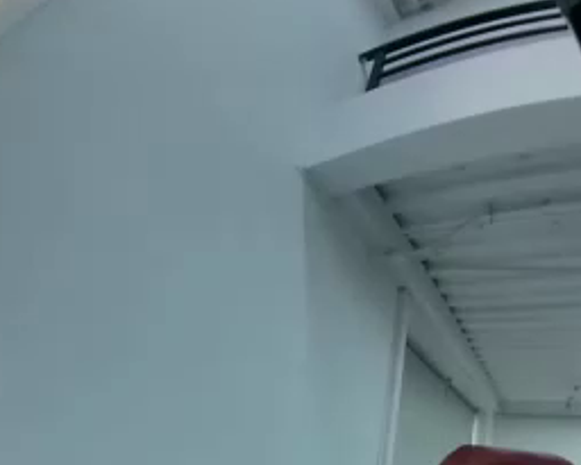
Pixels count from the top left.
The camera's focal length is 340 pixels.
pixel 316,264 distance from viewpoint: 151.9 cm
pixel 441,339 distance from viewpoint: 262.7 cm
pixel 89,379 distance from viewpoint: 72.6 cm
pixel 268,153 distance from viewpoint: 142.7 cm
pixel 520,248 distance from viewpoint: 189.9 cm
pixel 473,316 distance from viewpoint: 264.6 cm
